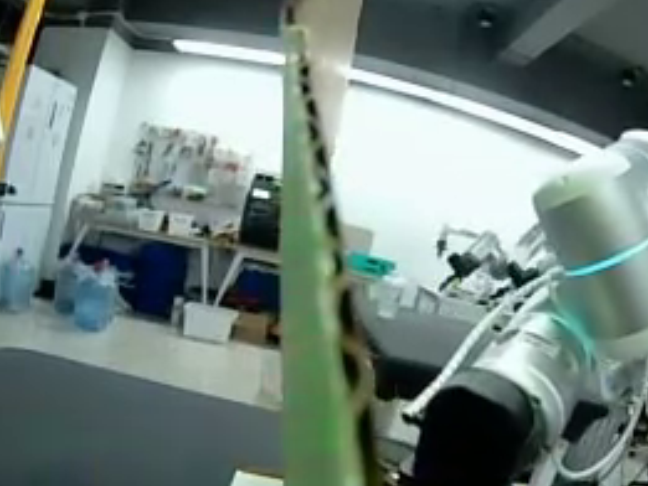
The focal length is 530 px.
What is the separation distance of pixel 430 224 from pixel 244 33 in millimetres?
2458

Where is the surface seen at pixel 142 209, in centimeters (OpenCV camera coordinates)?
(-157.9, -34.1, 444.8)

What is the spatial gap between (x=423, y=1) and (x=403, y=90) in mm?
929

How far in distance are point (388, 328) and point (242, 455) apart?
1.158 meters

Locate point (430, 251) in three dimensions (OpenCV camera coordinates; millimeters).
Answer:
(996, 62, 4867)

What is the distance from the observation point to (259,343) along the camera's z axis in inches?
164.44

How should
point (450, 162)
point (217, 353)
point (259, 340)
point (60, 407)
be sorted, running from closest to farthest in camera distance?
point (60, 407)
point (217, 353)
point (259, 340)
point (450, 162)

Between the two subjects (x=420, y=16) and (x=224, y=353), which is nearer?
(x=224, y=353)

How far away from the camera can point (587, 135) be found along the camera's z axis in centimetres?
458.8

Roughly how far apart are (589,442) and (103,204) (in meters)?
4.137

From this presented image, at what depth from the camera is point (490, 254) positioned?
219.4 cm

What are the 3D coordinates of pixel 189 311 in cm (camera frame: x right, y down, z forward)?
(-105.1, 51.5, 400.5)

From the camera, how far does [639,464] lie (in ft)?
10.097

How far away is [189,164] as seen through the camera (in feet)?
16.054

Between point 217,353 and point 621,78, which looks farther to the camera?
point 621,78

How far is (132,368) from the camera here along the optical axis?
9.611 ft

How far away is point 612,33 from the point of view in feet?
12.278

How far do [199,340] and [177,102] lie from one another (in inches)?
96.56

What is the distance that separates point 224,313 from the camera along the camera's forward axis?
13.203 ft

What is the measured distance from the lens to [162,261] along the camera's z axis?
430.4cm

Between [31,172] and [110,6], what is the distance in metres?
1.884

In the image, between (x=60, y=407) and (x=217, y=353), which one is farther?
(x=217, y=353)

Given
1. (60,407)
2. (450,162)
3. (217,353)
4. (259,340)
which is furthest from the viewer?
(450,162)
